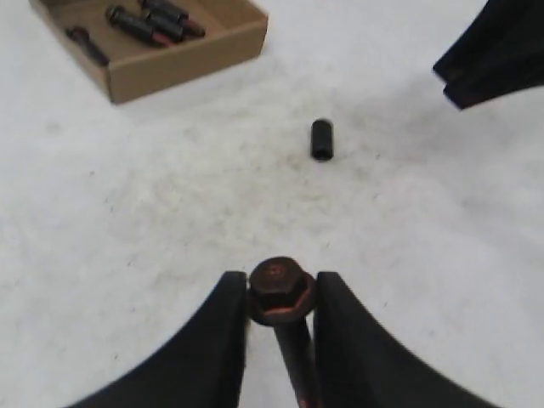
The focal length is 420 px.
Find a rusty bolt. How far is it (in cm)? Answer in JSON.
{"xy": [282, 289], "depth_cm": 10.6}
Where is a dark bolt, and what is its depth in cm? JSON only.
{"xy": [78, 34], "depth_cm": 35.3}
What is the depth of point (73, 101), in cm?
32.2
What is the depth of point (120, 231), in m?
0.26
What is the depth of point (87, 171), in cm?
28.6
